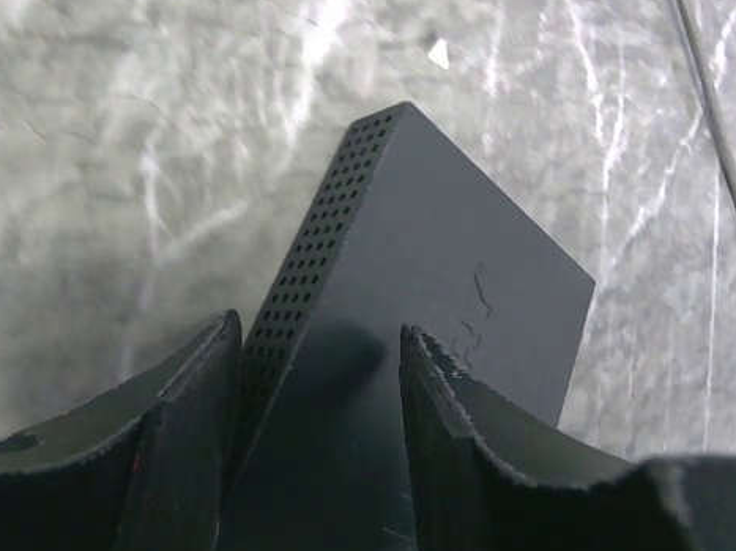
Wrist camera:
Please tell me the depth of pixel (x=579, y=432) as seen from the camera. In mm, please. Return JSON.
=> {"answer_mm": 247}
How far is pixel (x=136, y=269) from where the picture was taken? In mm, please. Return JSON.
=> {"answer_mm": 142}
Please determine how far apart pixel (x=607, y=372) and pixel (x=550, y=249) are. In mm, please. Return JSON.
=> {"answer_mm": 85}
